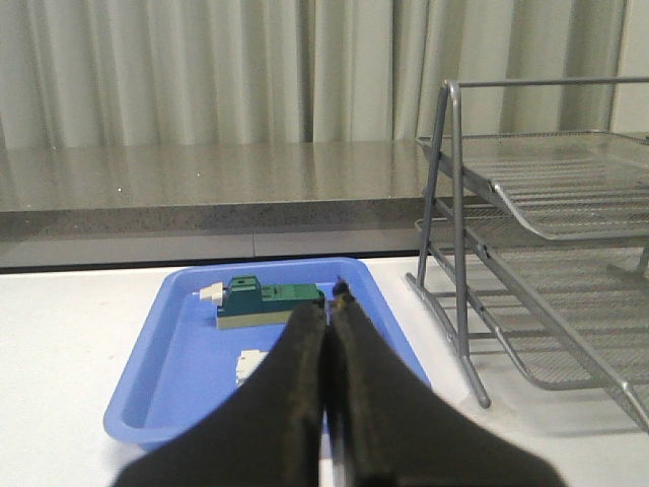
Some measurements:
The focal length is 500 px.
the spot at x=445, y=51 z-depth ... 1.269 m
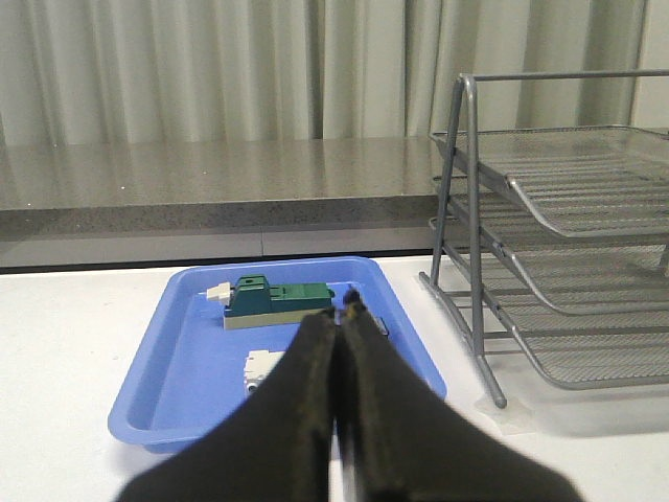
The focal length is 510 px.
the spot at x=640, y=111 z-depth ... 1.328 m
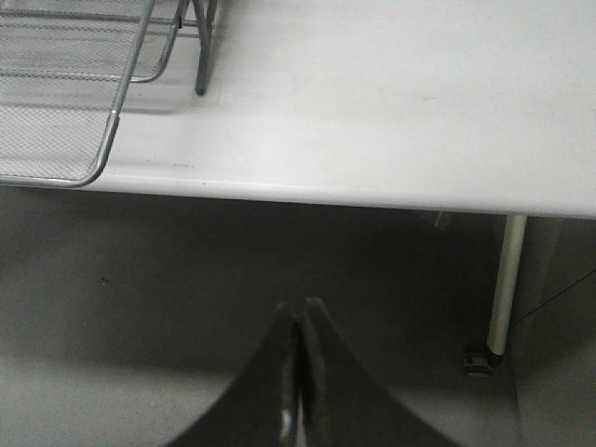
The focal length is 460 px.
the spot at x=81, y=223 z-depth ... 1.226 m
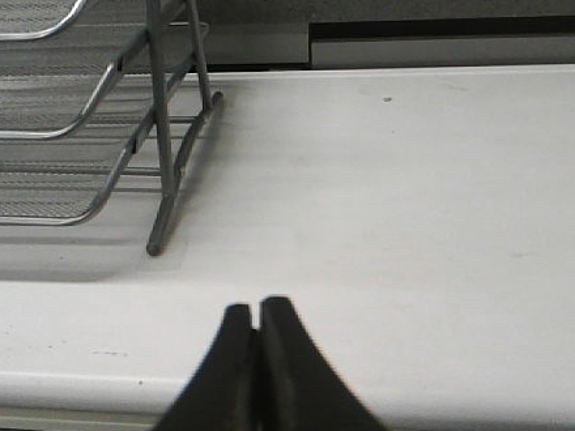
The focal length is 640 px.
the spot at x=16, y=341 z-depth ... 0.379 m
